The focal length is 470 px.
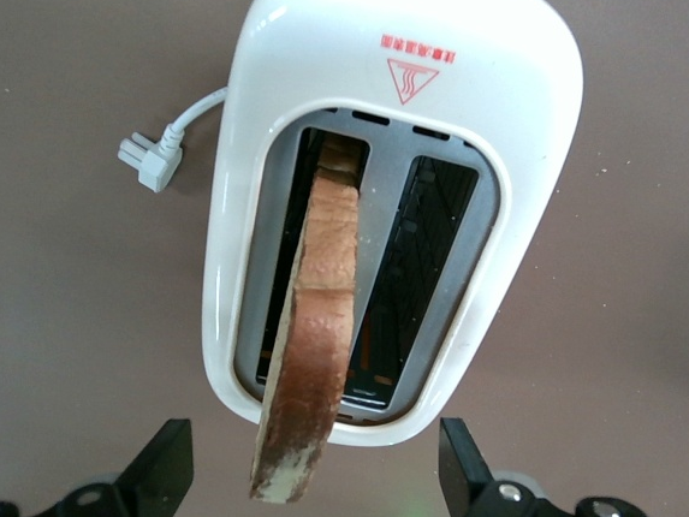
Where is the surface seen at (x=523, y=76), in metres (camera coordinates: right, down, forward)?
(0.058, -0.059, 0.151)

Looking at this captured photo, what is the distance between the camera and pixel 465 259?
188 mm

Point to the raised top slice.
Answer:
[310,349]

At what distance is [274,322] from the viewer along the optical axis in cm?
22.2

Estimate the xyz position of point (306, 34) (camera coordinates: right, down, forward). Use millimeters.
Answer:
(-12, -72, 148)

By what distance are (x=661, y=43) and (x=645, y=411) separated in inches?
12.87

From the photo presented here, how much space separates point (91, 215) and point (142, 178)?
0.250 feet

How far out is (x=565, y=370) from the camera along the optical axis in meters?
0.42

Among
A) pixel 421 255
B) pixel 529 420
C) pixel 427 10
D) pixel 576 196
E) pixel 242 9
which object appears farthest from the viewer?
pixel 529 420

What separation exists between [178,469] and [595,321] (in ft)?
1.19

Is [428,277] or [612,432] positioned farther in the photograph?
[612,432]

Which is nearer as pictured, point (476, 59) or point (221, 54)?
point (476, 59)

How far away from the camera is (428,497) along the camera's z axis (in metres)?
0.52

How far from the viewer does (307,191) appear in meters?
0.19

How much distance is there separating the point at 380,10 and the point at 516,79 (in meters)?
0.05

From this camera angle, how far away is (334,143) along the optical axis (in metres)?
0.19

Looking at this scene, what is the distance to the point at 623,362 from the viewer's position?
409 millimetres

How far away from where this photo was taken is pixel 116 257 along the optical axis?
390 mm
